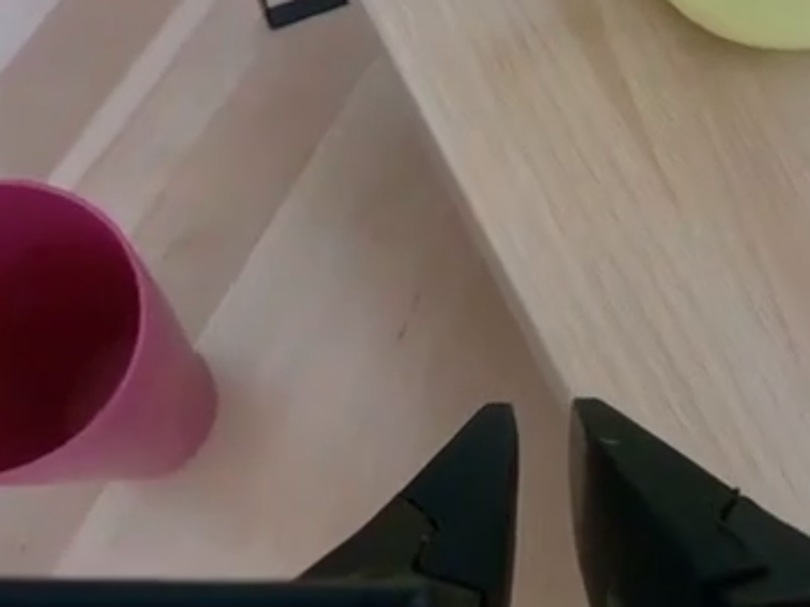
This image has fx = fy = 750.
gripper lateral delta to the red tumbler @ column 10, row 372 (centimetres) ... 16.4 left
axial distance tip to the red tumbler @ column 10, row 372 (centimetres) ... 13.2
